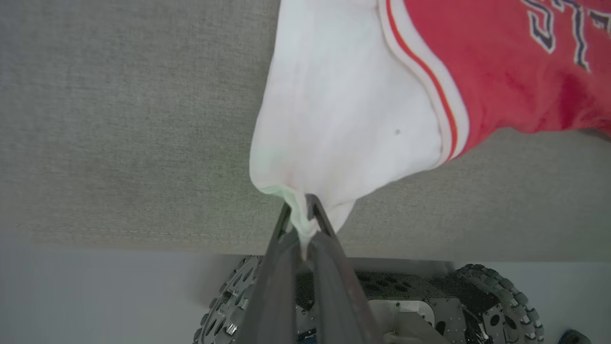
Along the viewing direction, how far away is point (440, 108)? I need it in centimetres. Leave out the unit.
14.0
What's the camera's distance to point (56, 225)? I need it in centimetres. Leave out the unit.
15.7
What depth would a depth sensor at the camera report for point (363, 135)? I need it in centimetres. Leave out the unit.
13.7
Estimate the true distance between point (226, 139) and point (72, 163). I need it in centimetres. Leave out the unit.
10.0
